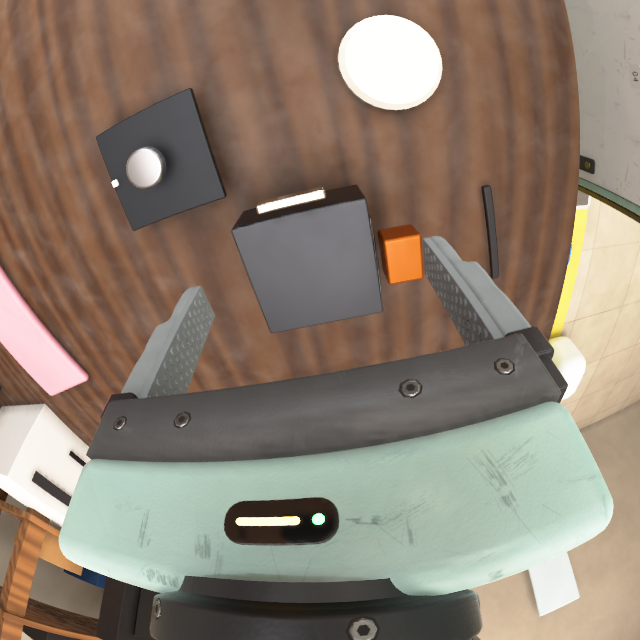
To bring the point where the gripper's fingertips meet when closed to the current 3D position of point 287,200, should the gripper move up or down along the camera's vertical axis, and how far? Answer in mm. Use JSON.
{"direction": "up", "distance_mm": 71}

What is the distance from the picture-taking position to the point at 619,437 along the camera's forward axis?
1.904 m

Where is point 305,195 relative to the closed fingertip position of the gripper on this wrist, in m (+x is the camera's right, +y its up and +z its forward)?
(-0.007, 0.074, 0.075)

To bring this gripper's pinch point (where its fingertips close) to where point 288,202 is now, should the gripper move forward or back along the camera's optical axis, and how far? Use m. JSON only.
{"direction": "forward", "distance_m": 0.077}

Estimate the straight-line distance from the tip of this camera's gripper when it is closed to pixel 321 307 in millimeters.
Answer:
160

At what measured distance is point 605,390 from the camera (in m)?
1.827

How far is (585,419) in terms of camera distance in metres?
2.069

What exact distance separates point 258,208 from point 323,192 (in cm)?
5.2

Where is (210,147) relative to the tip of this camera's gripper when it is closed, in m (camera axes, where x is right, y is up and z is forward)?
(-0.102, 0.146, 0.109)

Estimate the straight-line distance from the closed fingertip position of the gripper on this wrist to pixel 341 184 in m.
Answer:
0.203

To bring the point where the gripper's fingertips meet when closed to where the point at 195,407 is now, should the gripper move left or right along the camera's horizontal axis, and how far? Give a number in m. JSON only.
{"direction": "left", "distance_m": 0.025}

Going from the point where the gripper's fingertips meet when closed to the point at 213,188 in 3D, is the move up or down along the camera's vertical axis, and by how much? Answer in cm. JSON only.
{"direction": "up", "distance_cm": 11.0}

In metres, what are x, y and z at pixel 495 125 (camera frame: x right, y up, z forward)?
(0.194, 0.214, 0.264)

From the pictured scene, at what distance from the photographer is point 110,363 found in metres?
0.462

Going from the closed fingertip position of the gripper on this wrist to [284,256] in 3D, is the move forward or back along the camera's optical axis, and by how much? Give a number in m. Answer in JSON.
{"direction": "forward", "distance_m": 0.125}

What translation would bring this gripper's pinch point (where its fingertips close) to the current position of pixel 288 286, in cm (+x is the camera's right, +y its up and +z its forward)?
(-2.6, 1.1, 14.4)

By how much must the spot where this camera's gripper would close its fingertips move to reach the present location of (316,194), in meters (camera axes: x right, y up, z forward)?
(0.001, 0.074, 0.074)

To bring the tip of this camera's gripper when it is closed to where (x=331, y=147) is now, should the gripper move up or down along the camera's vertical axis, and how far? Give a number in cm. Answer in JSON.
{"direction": "up", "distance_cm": 15.5}
